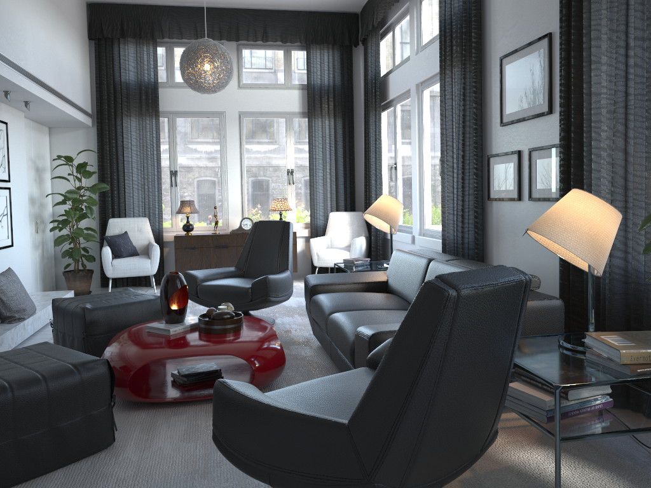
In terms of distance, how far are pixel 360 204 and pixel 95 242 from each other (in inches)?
129

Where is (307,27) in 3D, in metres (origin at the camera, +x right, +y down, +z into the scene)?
(-0.22, -2.37, 6.88)

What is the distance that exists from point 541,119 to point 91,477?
2.96 meters

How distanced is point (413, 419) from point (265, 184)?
5.83m

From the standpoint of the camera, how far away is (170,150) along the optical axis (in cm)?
679

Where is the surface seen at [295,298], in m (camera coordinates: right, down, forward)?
(-0.30, 0.77, 5.62)

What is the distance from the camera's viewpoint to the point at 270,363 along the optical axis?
2.82m

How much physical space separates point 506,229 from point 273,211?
333cm

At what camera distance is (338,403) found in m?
1.76

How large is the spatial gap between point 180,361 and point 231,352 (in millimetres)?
851

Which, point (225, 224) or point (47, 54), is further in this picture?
point (225, 224)

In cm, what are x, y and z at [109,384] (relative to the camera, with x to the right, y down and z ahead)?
(-89, 67, 231)

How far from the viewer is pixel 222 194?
693 cm

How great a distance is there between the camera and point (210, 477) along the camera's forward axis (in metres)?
2.04

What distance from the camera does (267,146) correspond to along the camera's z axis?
7034mm

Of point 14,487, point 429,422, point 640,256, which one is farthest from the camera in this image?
point 640,256

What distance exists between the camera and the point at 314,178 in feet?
23.0

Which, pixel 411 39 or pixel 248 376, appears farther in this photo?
pixel 411 39

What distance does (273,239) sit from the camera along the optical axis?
4793 millimetres

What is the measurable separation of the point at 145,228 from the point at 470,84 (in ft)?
13.4

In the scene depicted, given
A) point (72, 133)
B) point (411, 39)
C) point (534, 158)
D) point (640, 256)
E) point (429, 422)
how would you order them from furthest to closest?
point (72, 133) → point (411, 39) → point (534, 158) → point (640, 256) → point (429, 422)

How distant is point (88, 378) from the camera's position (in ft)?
7.29

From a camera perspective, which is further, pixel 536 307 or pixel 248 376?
pixel 248 376
